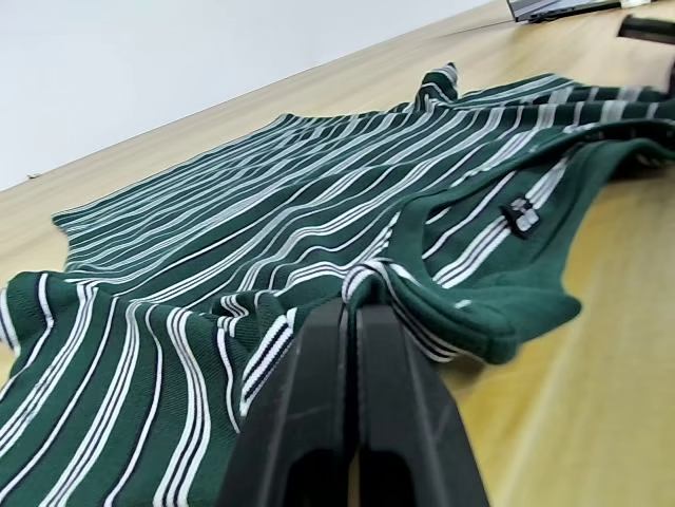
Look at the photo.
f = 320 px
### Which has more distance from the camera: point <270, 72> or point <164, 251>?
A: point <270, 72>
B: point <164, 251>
A

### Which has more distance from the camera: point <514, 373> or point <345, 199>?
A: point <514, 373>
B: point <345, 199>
B

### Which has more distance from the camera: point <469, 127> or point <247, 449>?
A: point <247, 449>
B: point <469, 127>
B

